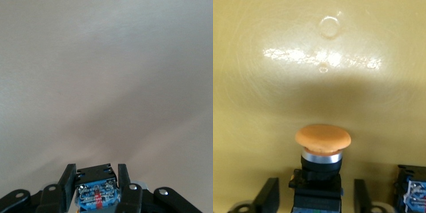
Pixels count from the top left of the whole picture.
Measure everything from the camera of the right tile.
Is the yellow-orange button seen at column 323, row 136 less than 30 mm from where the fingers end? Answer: No.
